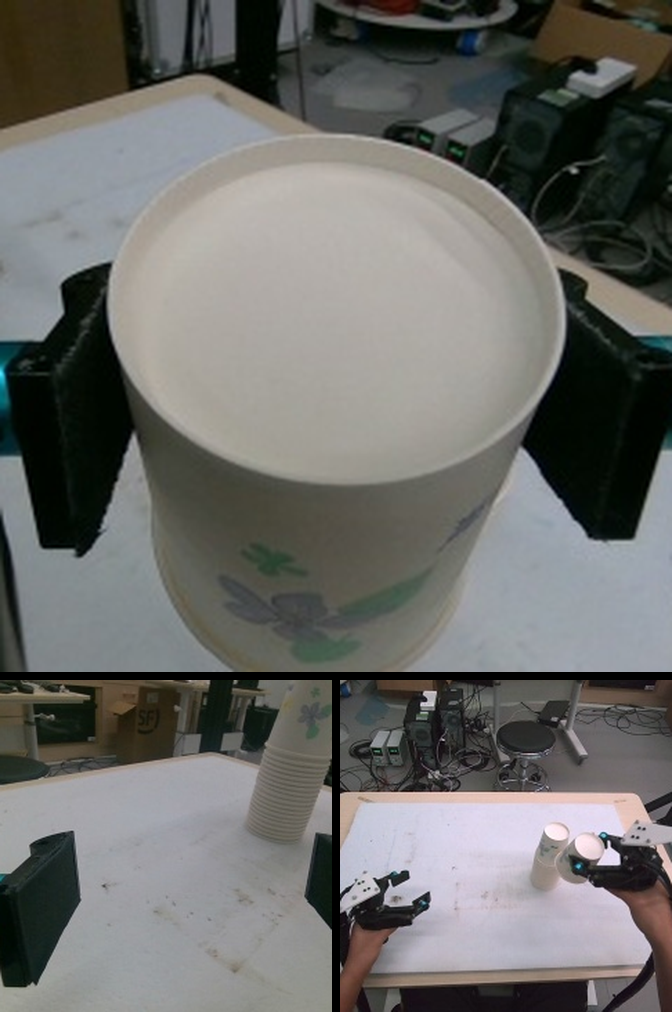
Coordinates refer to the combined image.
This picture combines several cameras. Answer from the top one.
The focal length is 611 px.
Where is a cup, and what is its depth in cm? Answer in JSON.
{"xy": [334, 393], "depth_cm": 7.7}
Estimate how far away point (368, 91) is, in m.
2.349
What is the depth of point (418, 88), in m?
2.394
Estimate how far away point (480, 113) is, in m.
2.246
